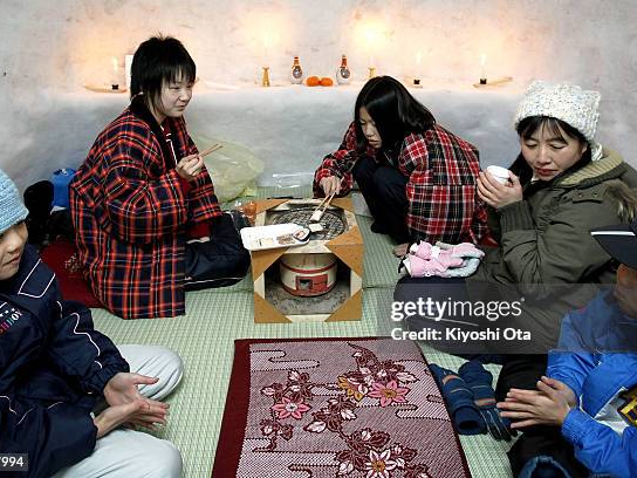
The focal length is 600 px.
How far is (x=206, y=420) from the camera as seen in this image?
179cm

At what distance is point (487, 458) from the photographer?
164cm

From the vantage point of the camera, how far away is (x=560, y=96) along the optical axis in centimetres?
181

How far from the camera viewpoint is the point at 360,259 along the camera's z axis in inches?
85.3

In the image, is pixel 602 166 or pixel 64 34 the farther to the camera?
pixel 64 34

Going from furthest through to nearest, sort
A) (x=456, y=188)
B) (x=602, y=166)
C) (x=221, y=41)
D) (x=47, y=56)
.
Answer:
(x=221, y=41), (x=47, y=56), (x=456, y=188), (x=602, y=166)

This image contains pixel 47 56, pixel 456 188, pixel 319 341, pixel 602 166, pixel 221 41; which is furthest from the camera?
pixel 221 41

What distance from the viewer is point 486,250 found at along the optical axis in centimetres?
233

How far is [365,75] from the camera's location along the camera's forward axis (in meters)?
3.76

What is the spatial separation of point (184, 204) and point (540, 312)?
4.33 feet

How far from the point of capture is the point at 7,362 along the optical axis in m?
1.33

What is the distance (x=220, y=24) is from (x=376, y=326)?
227 cm

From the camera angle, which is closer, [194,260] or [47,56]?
[194,260]

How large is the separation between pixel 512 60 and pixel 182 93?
221 cm

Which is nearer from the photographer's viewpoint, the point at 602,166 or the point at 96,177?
the point at 602,166

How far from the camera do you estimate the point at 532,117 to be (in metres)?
1.85

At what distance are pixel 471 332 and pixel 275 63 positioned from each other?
7.60 ft

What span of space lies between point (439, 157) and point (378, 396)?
1.15 m

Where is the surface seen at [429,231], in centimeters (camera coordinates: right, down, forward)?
(49, -3, 263)

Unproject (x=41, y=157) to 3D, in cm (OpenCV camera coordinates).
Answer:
(-143, -42, 305)

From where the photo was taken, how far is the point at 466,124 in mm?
3507

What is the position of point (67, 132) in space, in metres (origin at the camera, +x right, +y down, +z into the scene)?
(-1.37, -0.58, 3.23)

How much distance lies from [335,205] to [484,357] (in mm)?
873
